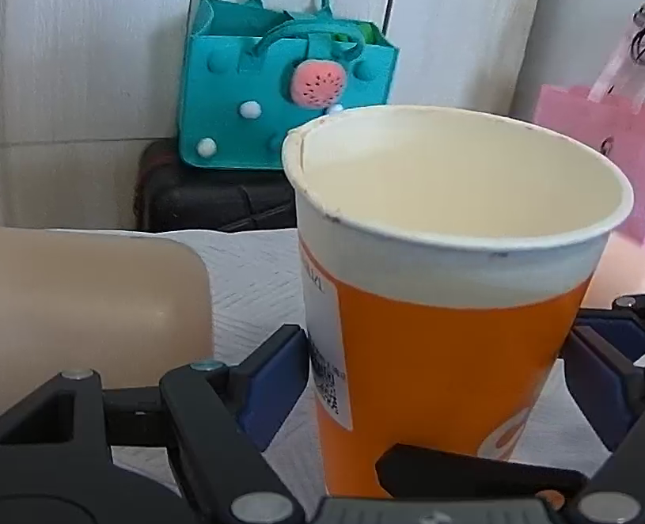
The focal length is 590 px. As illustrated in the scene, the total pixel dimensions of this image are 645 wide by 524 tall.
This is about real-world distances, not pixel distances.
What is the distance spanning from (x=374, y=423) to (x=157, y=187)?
70.3cm

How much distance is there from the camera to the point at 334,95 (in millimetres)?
764

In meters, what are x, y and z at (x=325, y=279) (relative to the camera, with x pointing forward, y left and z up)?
(0.127, -0.001, -0.004)

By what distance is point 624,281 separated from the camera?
0.978 feet

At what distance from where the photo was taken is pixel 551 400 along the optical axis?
0.276m

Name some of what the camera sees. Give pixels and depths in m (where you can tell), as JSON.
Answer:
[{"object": "teal bag", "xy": [282, 91], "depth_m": 0.755}, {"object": "beige cup", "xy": [69, 320], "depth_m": 0.187}, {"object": "pink bag", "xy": [631, 162]}]

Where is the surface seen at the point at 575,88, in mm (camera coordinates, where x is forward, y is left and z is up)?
(942, -442, 305)

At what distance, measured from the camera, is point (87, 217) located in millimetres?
944

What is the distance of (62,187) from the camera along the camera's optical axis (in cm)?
90.0

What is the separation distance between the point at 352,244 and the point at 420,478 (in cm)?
6.1

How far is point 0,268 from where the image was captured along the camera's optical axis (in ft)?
0.601

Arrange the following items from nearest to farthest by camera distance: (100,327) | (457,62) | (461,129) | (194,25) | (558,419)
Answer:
(461,129)
(100,327)
(558,419)
(194,25)
(457,62)

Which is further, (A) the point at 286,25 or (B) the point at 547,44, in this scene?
(B) the point at 547,44

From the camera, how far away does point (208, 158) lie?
2.605 ft

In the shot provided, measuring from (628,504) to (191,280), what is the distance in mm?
179

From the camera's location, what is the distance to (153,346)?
198mm

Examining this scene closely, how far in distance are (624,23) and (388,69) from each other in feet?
1.551

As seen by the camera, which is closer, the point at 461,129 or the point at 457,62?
the point at 461,129
